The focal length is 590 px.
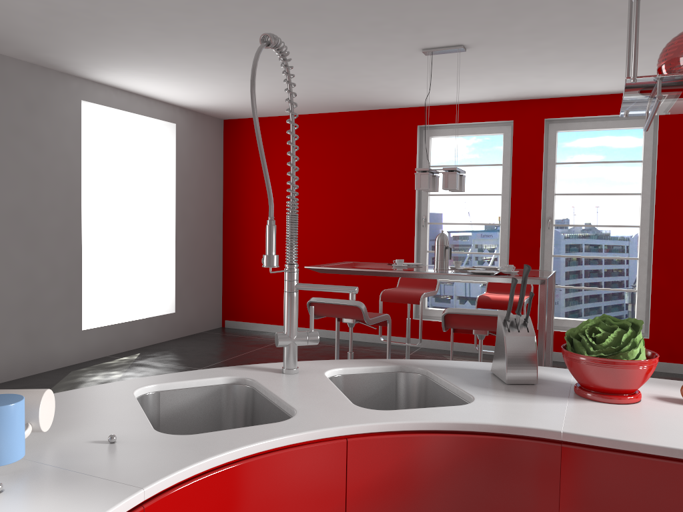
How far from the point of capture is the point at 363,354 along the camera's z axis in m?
6.04

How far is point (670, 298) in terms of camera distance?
5.47 m

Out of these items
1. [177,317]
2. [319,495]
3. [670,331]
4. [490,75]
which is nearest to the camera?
[319,495]

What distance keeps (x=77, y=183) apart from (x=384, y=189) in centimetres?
310

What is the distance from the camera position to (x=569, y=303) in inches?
234

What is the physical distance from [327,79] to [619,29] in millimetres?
2403

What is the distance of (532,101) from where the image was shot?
589 centimetres

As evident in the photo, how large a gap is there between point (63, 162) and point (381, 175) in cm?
319

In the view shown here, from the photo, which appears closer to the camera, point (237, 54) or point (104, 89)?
point (237, 54)

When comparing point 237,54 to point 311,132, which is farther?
point 311,132

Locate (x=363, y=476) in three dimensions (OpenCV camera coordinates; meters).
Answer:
(0.05, 0.47, 1.27)

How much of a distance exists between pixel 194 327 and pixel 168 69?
3.13m

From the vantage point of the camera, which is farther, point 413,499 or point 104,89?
point 104,89

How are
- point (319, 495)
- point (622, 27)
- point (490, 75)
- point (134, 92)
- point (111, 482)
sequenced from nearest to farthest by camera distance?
point (111, 482)
point (319, 495)
point (622, 27)
point (490, 75)
point (134, 92)

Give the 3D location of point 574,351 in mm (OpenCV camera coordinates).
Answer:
(610, 250, 1547)

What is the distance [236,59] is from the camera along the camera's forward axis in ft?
15.3

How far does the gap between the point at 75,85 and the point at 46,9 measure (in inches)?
68.5

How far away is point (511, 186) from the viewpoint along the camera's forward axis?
6.00 meters

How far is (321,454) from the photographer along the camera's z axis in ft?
4.04

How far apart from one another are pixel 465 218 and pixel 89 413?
213 inches

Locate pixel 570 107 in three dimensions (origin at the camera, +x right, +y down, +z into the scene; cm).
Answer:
(223, -144, 575)

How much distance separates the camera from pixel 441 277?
4.00 metres

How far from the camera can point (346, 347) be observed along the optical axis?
635 centimetres
